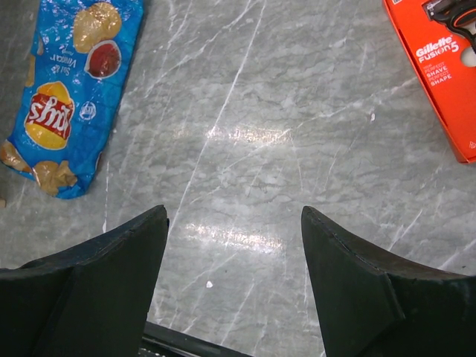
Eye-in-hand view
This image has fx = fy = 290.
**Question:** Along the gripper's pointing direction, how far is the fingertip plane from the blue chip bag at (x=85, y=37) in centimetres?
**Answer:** Roughly 32.0cm.

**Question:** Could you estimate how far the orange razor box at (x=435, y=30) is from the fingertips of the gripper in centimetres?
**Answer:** Roughly 25.2cm.

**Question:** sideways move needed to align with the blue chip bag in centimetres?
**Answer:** 21.6cm left.

